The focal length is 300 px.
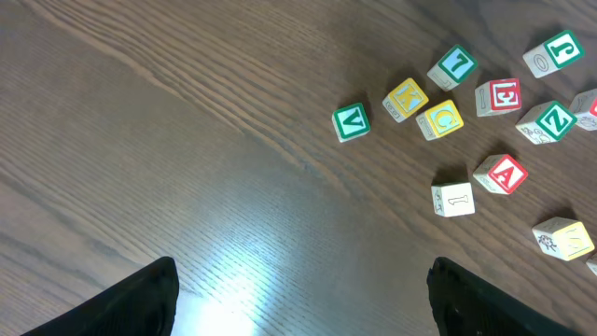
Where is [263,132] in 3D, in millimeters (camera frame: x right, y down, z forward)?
(-41, -40, 338)

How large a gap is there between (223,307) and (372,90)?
0.960 feet

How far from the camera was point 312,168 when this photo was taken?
334 mm

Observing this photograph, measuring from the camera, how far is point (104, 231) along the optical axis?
0.347m

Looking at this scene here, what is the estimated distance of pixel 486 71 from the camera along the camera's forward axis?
325 millimetres

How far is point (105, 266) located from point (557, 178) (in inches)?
20.02

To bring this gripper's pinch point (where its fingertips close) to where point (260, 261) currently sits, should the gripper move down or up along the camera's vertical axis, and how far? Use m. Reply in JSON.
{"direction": "down", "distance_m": 0.070}

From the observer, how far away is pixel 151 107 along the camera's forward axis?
1.136 ft

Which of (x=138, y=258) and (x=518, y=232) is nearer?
(x=518, y=232)

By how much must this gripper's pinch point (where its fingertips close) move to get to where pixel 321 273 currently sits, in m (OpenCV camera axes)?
(0.024, 0.081, 0.236)

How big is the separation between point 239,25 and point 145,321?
0.333 m

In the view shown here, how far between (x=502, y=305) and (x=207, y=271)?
0.323 metres

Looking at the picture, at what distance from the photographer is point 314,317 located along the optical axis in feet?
1.086

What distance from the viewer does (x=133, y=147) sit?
0.347 m

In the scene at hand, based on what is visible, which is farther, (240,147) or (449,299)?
(240,147)

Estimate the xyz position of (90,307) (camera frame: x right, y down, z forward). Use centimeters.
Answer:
(-4.4, 2.9, 6.3)

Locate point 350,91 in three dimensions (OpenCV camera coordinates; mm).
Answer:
(54, -85, 333)

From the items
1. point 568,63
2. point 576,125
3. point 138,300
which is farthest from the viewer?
point 576,125

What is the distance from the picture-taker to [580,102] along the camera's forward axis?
12.04 inches

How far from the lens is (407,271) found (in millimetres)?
326

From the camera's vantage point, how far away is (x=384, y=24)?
333mm

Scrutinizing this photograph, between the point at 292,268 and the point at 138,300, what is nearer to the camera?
the point at 138,300

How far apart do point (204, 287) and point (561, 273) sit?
38.4cm

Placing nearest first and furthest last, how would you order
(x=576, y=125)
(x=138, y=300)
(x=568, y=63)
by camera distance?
(x=138, y=300)
(x=568, y=63)
(x=576, y=125)

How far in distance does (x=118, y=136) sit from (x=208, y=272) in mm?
187

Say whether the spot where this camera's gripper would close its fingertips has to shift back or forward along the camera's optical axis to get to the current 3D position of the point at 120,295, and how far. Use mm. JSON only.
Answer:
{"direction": "back", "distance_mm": 27}

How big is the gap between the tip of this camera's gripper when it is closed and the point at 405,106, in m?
0.249
